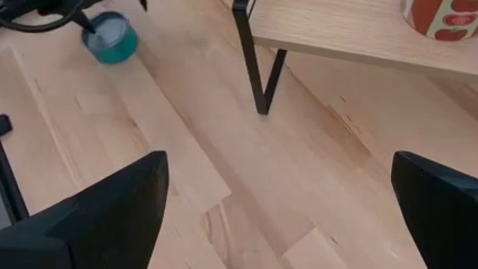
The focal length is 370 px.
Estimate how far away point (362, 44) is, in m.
0.272
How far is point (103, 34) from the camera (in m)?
0.465
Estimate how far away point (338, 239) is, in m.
0.349
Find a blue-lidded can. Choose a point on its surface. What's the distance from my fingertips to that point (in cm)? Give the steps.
Where the fingertips would meet: at (287, 163), depth ~ 10.9 cm
Blue-lidded can: at (112, 43), depth ~ 45.6 cm
Forward = object depth - fingertip depth = 45.6 - 10.9 = 34.7 cm
Right of the fingertips ~ -18.5 cm
Down from the fingertips ~ -9.0 cm
Distance = sqrt(forward**2 + right**2 + down**2) = sqrt(34.7**2 + (-18.5)**2 + (-9.0)**2) = 40.3 cm
